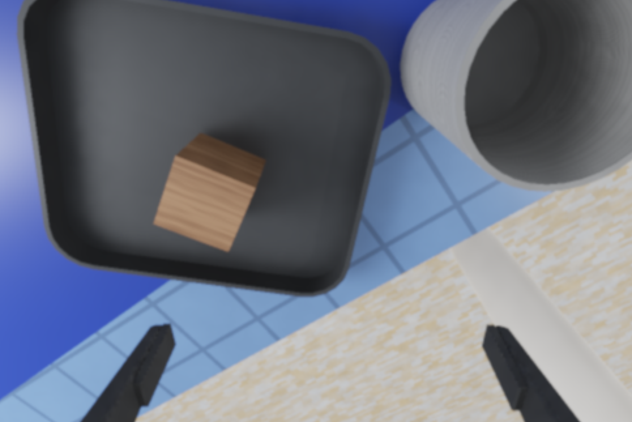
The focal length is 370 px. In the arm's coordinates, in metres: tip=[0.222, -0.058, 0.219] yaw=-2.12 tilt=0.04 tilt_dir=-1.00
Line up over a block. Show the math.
Block: pixel (209, 191)
Spot straight below the gripper: (322, 174)
Error right in the image ≈ -0.060 m
Error up in the image ≈ 0.009 m, after correcting for the viewing angle (in raw pixels, the point is below the landing spot)
Image right, in the arm's axes = (cos(yaw), sin(yaw)) = (cos(-2.12), sin(-2.12)) = (-0.522, -0.853)
Image up, in the arm's axes = (-sin(yaw), cos(yaw)) = (0.853, -0.522)
Move = error right * image right + error up * image up = -0.060 * (-0.522, -0.853) + 0.009 * (0.853, -0.522) = (0.039, 0.046) m
Goal = tip + move = (0.222, -0.058) + (0.039, 0.046) = (0.261, -0.012) m
Length of the move = sqrt(0.039^2 + 0.046^2) = 0.060 m
Lined up to begin with (within 0.02 m)? 0.060 >= 0.02, so no
